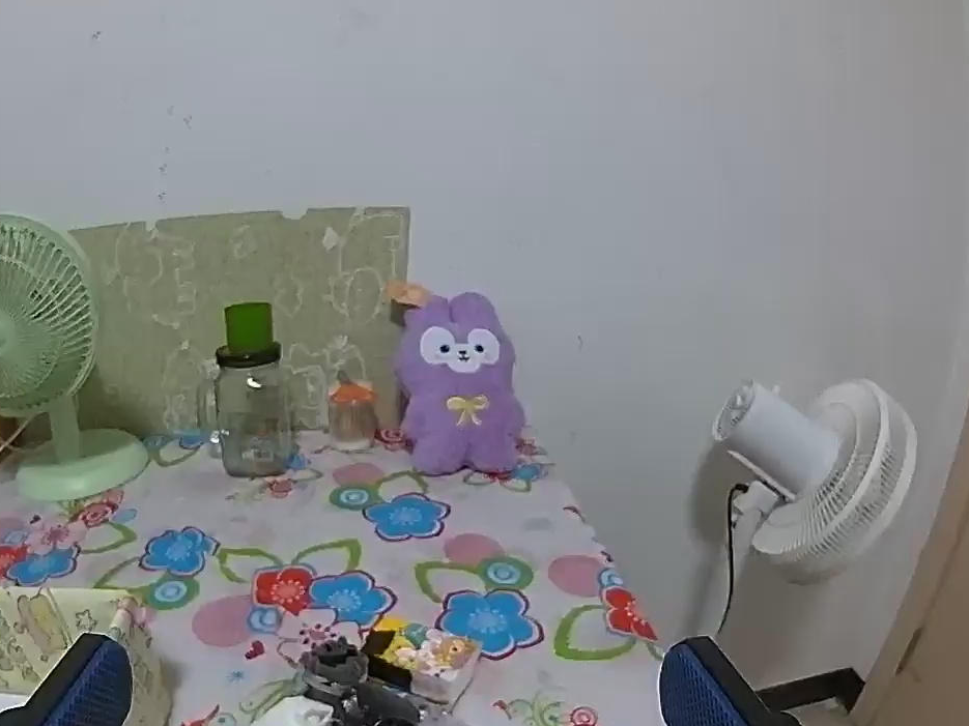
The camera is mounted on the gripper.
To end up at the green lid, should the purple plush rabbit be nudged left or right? left
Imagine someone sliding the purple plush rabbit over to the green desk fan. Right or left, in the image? left
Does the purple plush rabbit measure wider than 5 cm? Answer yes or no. Yes
